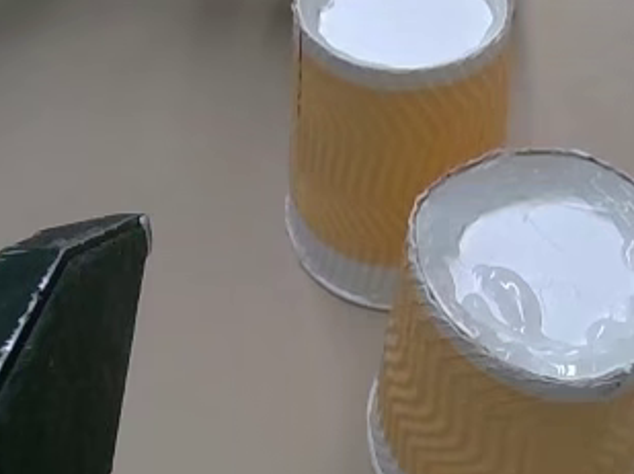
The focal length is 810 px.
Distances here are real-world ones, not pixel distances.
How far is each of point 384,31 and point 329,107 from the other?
2.3cm

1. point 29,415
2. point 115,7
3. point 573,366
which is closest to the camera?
point 29,415

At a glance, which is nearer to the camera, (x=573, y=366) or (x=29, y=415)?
(x=29, y=415)

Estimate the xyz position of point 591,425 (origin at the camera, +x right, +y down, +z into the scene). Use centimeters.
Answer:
(5.1, 3.5, 14.9)

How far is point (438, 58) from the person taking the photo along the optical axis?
18.9 centimetres

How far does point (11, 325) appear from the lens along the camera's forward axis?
6.8cm

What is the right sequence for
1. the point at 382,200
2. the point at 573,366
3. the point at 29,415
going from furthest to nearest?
the point at 382,200
the point at 573,366
the point at 29,415

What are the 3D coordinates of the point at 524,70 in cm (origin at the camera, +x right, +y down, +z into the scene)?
(7.8, -6.3, 30.0)

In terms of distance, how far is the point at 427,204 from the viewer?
0.165 m

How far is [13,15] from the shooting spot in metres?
0.328

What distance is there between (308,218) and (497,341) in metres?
0.100

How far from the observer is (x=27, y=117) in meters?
0.295

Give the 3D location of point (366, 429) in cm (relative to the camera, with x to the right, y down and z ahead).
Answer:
(1.3, 5.2, 22.1)

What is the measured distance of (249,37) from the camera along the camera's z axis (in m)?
0.314

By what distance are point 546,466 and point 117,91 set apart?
0.209 m

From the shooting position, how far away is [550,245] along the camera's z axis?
0.155 metres

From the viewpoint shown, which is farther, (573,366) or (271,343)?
(271,343)

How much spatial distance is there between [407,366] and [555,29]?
0.194 metres

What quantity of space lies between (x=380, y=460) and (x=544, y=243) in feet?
0.280

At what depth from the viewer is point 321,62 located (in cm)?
19.2

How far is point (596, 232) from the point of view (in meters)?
0.156

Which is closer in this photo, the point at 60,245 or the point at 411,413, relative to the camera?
the point at 60,245

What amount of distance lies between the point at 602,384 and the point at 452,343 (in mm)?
27
